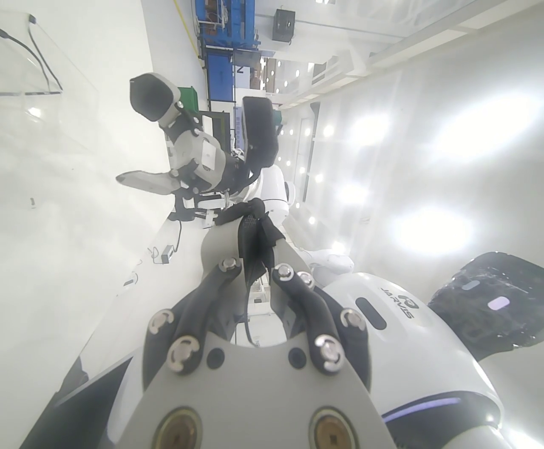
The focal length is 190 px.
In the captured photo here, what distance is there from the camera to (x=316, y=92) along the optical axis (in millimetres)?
5773

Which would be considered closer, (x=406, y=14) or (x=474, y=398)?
(x=474, y=398)

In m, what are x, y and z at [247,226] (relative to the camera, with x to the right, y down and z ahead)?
(-0.010, 0.002, 0.125)

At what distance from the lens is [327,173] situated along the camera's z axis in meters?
5.84

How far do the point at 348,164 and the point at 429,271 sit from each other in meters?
3.13

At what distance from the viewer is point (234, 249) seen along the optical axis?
0.11m

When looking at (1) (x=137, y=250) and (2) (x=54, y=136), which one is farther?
(1) (x=137, y=250)

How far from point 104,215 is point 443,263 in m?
5.24

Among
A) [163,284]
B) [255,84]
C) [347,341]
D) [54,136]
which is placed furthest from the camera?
[255,84]

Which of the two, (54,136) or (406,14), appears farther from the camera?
(406,14)

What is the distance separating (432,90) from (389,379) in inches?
220.09

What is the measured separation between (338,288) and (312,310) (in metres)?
0.42

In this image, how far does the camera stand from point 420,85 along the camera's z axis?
3954mm

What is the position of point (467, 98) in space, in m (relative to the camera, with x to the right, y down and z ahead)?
(3.720, -2.259, 3.431)

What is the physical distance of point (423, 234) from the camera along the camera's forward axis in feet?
13.17

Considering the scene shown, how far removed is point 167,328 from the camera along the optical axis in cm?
7.1

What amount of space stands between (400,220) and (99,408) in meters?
5.29

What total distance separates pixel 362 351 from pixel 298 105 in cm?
782.2

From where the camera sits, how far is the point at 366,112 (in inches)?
189.07

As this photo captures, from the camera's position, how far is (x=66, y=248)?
0.25 m

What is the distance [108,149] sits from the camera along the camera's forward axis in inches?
13.76

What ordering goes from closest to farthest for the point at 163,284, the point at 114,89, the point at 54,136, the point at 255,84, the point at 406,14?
1. the point at 54,136
2. the point at 114,89
3. the point at 163,284
4. the point at 406,14
5. the point at 255,84

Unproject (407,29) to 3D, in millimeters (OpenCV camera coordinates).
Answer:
(3144, -4167, 4080)
